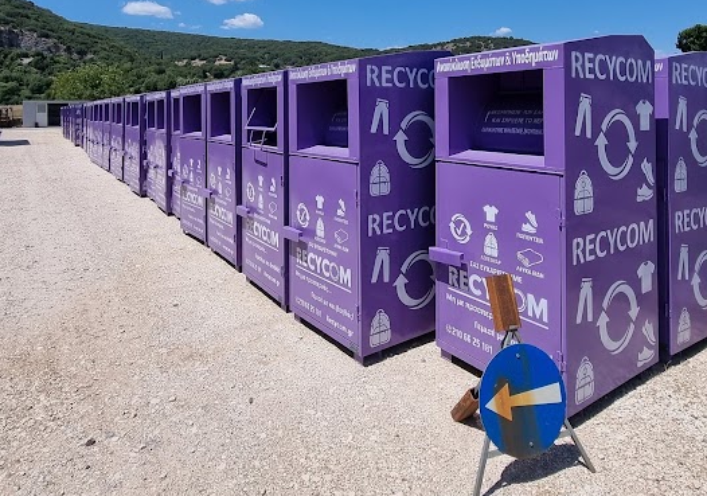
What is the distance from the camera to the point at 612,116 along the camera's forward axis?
10.9ft

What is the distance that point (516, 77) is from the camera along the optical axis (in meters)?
3.95

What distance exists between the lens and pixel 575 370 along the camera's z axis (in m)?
3.25

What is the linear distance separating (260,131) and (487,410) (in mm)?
4063

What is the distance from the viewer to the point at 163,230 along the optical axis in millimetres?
9255

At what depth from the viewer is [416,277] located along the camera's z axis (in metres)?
4.47

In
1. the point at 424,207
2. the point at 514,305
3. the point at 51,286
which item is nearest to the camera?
the point at 514,305

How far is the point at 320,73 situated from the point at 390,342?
2.01 meters

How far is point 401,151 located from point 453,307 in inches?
44.9

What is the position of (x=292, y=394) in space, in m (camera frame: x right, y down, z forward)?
(-0.37, 0.90, 3.85)

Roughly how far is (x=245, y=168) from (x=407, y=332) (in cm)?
266

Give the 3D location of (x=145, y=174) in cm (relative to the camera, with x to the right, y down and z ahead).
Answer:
(-411, -148, 1250)

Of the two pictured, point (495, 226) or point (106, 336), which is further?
point (106, 336)

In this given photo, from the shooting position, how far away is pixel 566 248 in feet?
10.3

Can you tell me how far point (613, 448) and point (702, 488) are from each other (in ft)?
1.43

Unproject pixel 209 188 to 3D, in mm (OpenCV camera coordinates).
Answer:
(-1730, -715, 7528)

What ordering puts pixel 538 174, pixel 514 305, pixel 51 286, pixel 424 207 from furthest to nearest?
pixel 51 286 → pixel 424 207 → pixel 538 174 → pixel 514 305

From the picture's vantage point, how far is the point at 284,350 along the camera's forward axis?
459cm

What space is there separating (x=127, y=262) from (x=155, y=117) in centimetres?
432

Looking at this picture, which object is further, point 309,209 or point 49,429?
point 309,209

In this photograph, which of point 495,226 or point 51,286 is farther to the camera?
point 51,286

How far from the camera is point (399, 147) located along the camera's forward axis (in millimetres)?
4265

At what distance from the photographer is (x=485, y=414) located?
266cm
